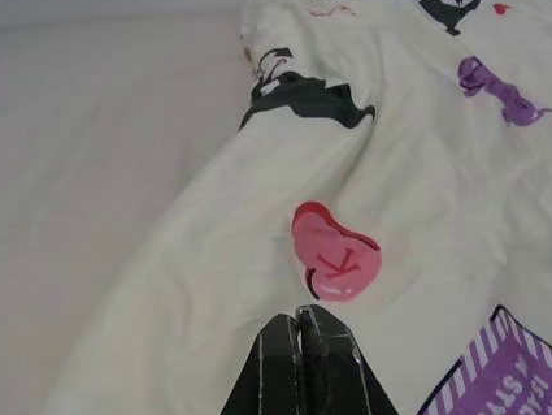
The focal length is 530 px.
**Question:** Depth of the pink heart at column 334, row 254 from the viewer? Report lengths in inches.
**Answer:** 12.9 in

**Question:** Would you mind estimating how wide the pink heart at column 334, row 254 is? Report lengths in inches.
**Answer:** 2.2 in

